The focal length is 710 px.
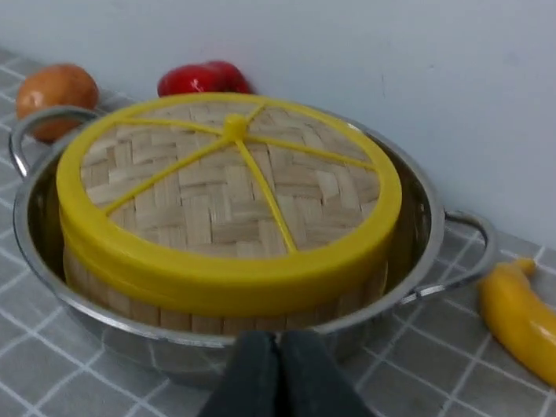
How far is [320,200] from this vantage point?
0.45 meters

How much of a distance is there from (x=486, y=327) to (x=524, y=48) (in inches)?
7.95

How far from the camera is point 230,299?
38.3cm

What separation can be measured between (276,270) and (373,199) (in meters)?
0.10

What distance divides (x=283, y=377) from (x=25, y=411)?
0.35 m

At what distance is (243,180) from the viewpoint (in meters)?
0.45

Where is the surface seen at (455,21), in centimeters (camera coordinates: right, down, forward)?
(13.2, -13.9, 53.4)

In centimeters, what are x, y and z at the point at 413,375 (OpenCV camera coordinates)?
(8.6, 10.7, 46.0)

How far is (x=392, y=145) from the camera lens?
0.53m

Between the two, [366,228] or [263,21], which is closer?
[366,228]

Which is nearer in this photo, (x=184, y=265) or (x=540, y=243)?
(x=184, y=265)

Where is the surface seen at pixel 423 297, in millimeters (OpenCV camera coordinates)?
(85, 52, 420)

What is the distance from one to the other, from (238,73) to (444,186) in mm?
210

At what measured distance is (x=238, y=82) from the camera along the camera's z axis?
650 millimetres

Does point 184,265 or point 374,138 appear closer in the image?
point 184,265

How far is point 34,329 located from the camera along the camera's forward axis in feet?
1.52

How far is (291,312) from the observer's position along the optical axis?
396 mm

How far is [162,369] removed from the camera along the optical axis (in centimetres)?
40.2

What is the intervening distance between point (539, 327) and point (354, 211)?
138 mm

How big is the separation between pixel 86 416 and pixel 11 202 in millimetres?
243

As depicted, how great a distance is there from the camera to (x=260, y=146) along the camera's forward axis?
478 mm
